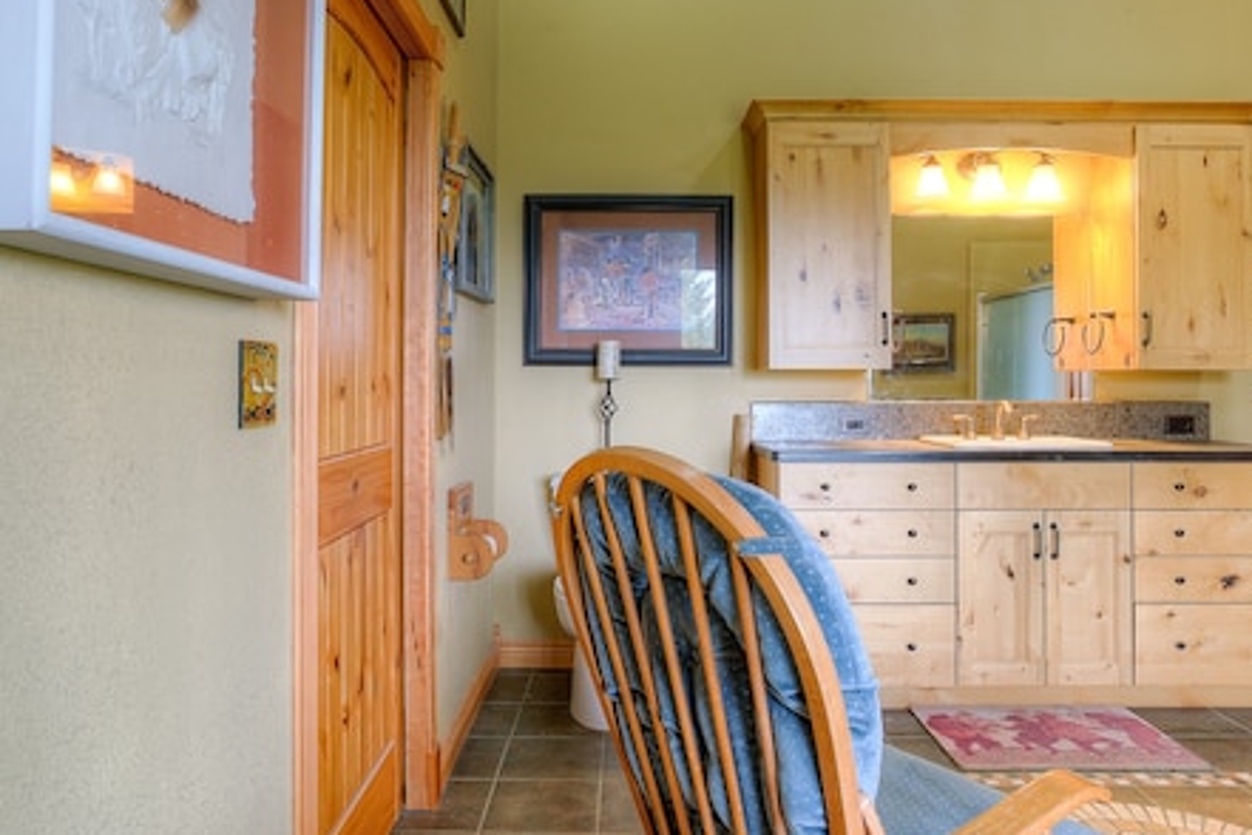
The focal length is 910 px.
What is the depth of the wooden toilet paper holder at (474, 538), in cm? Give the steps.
Endpoints: (470, 482), (469, 582)
Real size: about 29.3 cm
Size in pixels = sqrt((470 - 469)^2 + (582 - 482)^2) = 100 px
Distance = focal length * real size / size in pixels = 910 * 29.3 / 100 = 266.6 cm
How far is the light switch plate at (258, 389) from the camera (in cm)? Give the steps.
Endpoints: (258, 339), (258, 428)
Real size: about 13.0 cm
Size in pixels = 428 - 339 = 89 px
Distance = focal length * real size / size in pixels = 910 * 13.0 / 89 = 132.9 cm
